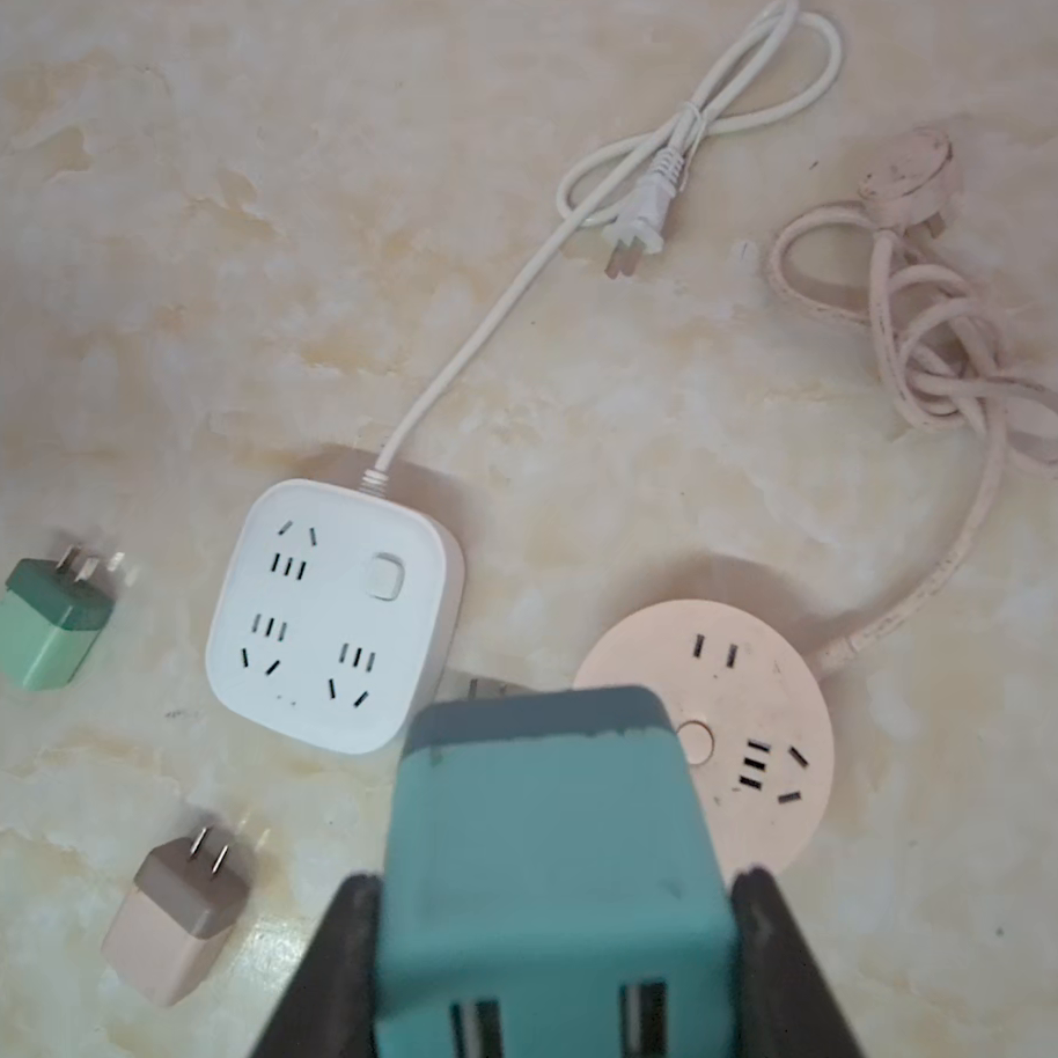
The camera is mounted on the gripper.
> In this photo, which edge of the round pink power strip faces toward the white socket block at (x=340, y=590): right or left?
left
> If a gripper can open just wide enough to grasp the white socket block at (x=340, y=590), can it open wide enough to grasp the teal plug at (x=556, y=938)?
yes
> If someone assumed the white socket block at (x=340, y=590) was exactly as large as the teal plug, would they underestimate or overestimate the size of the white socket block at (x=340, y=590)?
underestimate
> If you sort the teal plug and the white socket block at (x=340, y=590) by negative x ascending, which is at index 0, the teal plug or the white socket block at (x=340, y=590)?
the teal plug
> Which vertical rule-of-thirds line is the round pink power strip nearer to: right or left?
right
